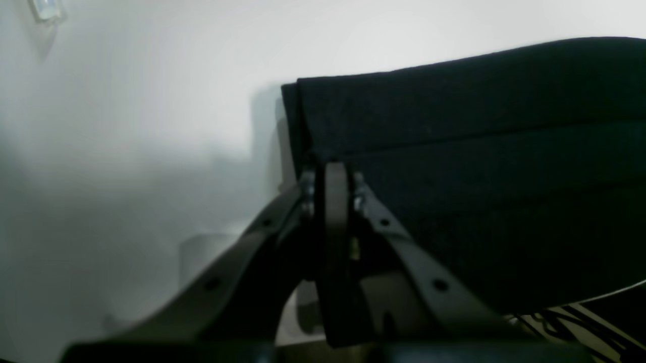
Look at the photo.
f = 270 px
Operator: Please give distance of the spot at (173, 27) from the spot at (473, 153). I need it in inches. Format: JSON
Robot: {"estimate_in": 7.7}
Operator: how much farther is the spot at (537, 66) compared to the spot at (259, 233)
I need it in inches. Format: JSON
Robot: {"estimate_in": 3.6}
Operator: Say which is nearer to the lens: the spot at (347, 221) or the spot at (226, 71). Format: JSON
Robot: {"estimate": "spot at (347, 221)"}
